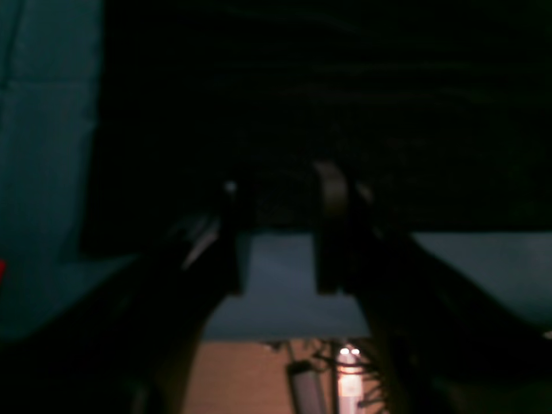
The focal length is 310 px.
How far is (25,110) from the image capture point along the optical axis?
23.6 cm

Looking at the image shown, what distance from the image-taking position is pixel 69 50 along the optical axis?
0.24m

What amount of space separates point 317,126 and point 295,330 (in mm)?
142

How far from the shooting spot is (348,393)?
0.83 meters

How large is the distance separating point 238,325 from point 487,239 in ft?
0.59

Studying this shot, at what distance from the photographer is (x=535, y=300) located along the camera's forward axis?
0.20 metres

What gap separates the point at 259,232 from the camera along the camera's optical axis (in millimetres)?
214

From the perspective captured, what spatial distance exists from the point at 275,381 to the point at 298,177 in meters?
0.85

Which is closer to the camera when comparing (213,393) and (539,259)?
(539,259)

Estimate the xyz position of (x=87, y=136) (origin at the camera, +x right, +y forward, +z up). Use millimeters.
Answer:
(-134, 232, 51)

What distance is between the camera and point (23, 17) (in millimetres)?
251

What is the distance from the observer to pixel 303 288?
20.7 cm

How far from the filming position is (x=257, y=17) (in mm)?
245

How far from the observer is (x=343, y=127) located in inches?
8.88

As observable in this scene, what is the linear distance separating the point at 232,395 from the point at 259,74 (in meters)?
0.92

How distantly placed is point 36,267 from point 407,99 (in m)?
0.28

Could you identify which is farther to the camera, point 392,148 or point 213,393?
point 213,393

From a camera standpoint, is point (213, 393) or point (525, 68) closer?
point (525, 68)

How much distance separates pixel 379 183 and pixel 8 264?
25.4cm

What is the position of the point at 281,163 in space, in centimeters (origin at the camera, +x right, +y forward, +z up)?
(0.5, 22.2, 3.1)

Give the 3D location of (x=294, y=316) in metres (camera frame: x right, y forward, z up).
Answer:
(0.013, 0.205, -0.072)
